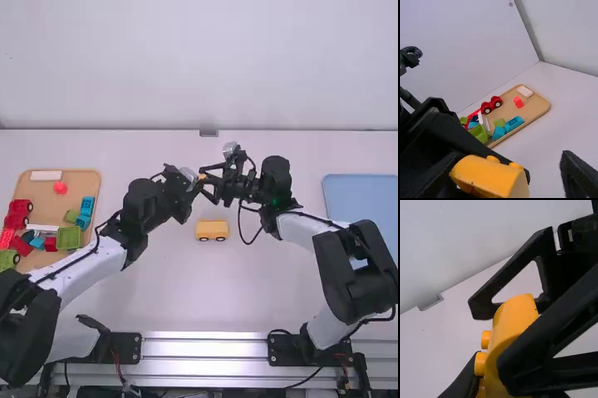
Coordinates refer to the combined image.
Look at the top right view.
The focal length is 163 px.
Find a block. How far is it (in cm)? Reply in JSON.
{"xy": [487, 175], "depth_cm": 7.7}
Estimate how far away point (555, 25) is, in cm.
61.7
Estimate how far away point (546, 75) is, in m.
0.696
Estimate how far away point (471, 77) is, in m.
0.778
